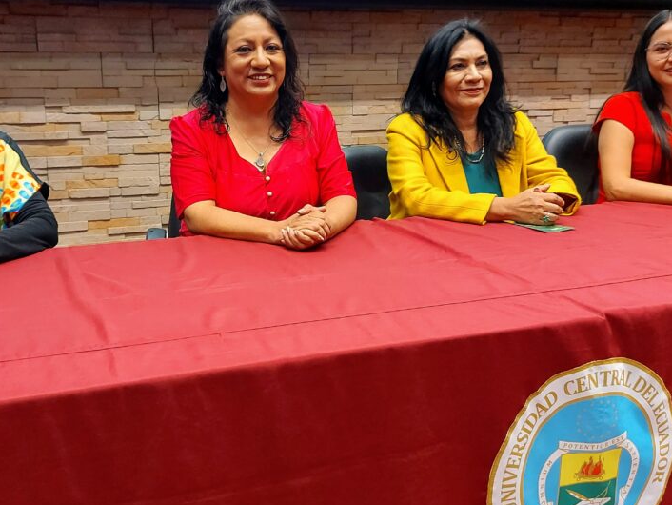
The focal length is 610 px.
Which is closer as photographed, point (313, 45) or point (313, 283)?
point (313, 283)

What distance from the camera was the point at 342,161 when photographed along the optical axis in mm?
1641

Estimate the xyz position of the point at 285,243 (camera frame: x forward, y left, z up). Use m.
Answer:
(1.29, 0.11, 0.02)

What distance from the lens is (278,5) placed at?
2.16 metres

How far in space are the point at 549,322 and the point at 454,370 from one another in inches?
6.1

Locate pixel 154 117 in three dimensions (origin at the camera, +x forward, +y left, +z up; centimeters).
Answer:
(217, 67, 50)

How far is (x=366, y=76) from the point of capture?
244 cm

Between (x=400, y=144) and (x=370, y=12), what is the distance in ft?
2.95

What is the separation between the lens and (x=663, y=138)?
198 cm

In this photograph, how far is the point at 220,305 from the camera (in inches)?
35.9

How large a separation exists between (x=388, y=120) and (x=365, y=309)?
175 centimetres

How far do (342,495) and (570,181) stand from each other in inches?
50.6

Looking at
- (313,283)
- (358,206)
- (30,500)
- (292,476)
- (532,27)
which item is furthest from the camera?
(532,27)

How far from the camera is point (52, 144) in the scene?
6.76 feet

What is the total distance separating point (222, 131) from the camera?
1.57 meters

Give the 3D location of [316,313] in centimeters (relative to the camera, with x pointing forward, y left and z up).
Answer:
(89, 3, -9)

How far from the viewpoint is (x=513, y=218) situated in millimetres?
1521

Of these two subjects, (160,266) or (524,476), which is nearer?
(524,476)

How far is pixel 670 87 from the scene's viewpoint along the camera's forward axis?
2051mm

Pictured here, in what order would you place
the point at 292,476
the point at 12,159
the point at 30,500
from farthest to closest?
the point at 12,159, the point at 292,476, the point at 30,500

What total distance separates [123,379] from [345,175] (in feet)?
3.44

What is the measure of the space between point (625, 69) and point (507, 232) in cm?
193

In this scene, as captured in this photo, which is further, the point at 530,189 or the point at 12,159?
the point at 530,189
